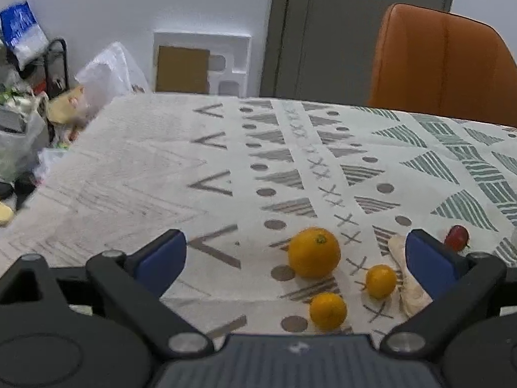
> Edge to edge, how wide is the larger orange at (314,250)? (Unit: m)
0.038m
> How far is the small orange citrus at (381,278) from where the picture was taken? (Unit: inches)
10.0in
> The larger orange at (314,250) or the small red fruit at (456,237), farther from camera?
The small red fruit
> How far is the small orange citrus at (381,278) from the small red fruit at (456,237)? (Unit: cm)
9.7cm
